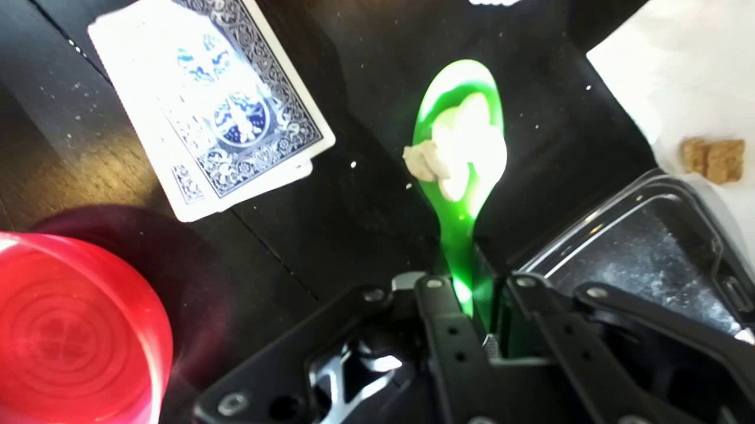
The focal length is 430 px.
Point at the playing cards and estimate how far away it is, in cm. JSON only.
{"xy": [224, 118], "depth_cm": 19.0}
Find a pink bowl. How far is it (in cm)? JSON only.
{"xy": [65, 335], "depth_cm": 20.0}
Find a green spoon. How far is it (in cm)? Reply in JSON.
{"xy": [457, 227], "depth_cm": 15.4}
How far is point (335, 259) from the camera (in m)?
0.208
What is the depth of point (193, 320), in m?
0.208
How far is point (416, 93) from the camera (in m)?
0.196
